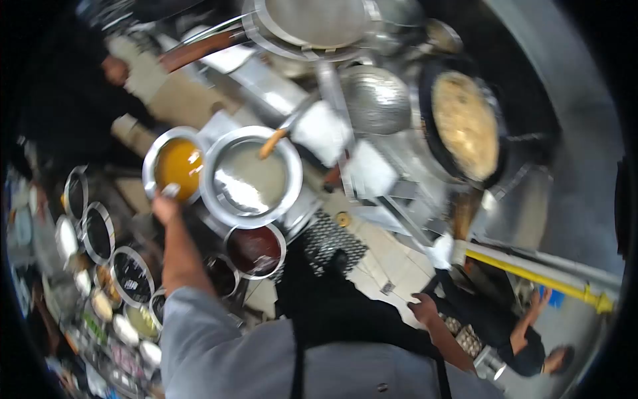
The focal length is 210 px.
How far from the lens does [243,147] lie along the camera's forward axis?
0.621 m

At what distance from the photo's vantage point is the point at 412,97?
0.491m

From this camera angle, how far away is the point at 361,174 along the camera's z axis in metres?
0.534

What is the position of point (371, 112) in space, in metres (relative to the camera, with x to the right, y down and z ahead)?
(0.154, -0.280, 0.543)

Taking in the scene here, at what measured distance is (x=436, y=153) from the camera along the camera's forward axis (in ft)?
1.721

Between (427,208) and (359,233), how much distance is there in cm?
81.9

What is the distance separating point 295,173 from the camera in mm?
559

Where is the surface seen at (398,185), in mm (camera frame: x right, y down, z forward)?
(201, -55, 491)

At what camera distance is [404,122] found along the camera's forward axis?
0.531 metres

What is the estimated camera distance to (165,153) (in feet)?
1.839

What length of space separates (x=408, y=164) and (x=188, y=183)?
30.73 inches

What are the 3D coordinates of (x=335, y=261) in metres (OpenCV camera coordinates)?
(0.101, 0.339, 1.260)

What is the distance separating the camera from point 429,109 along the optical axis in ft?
1.538

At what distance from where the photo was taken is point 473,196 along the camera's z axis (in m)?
0.595
